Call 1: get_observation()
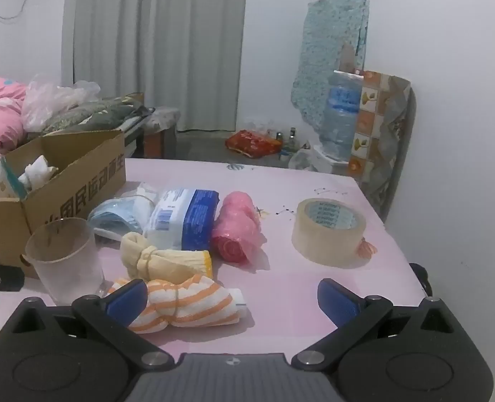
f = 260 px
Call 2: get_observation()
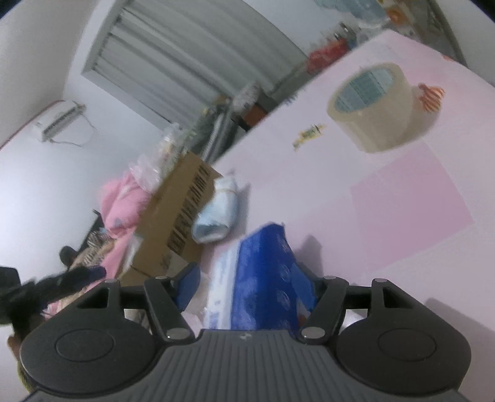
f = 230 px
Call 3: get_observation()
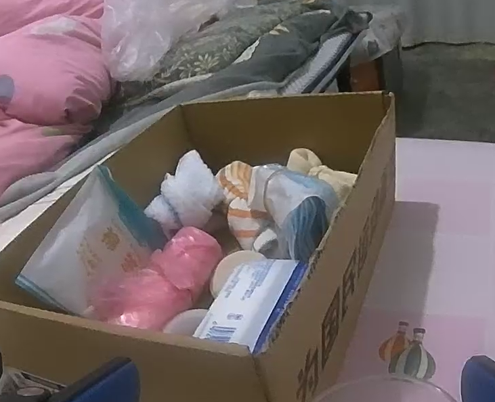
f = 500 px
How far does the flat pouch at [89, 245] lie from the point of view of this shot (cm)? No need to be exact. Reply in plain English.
The range from the camera to the flat pouch at [89, 245] is 35cm.
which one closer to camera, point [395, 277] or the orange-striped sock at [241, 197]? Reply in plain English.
Of the orange-striped sock at [241, 197] and point [395, 277], the one nearer the lens is point [395, 277].
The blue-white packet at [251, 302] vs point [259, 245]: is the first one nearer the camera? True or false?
True.
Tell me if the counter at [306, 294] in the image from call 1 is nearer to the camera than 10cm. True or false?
False.
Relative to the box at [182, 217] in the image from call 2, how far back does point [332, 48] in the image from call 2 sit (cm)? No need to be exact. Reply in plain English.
The range offset of point [332, 48] in the image from call 2 beyond the box at [182, 217] in the image from call 2 is 109cm.
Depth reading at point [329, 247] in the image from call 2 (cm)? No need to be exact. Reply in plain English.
The distance between the camera and point [329, 247] in the image from call 2 comes out to 19cm.
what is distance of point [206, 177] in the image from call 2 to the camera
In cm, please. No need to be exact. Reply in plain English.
Looking through the camera, point [206, 177] in the image from call 2 is about 49cm away.
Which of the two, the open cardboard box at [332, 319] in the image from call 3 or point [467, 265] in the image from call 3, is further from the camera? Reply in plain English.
Between the open cardboard box at [332, 319] in the image from call 3 and point [467, 265] in the image from call 3, the greater distance from the camera belongs to point [467, 265] in the image from call 3.
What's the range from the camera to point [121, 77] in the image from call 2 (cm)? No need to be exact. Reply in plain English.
Point [121, 77] in the image from call 2 lies at roughly 251cm from the camera.
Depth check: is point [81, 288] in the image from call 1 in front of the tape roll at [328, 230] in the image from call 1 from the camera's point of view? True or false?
True.
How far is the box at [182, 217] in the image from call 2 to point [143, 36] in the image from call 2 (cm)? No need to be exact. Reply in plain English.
Going straight from the box at [182, 217] in the image from call 2 to point [143, 36] in the image from call 2 covers 307cm.
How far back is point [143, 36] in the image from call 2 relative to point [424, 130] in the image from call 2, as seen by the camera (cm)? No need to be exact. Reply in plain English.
The camera's distance to point [143, 36] in the image from call 2 is greater than its distance to point [424, 130] in the image from call 2 by 195cm.
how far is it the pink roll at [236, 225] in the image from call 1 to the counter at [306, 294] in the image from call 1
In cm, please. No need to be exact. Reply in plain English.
The distance of the pink roll at [236, 225] in the image from call 1 from the counter at [306, 294] in the image from call 1 is about 11cm.
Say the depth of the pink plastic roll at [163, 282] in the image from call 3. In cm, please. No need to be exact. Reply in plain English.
The pink plastic roll at [163, 282] in the image from call 3 is at a depth of 35cm.
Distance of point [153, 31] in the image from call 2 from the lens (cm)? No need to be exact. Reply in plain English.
The z-distance from the camera to point [153, 31] in the image from call 2 is 203cm.
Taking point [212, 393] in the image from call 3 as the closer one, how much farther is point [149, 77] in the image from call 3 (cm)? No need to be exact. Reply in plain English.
The difference in camera distance, point [149, 77] in the image from call 3 minus point [212, 393] in the image from call 3, is 56cm.
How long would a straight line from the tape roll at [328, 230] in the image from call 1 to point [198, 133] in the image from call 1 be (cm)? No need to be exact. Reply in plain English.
The real-world distance between the tape roll at [328, 230] in the image from call 1 and point [198, 133] in the image from call 1 is approximately 260cm.
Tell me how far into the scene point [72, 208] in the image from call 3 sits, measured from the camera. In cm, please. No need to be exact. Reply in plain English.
In camera coordinates, point [72, 208] in the image from call 3 has a depth of 35cm.
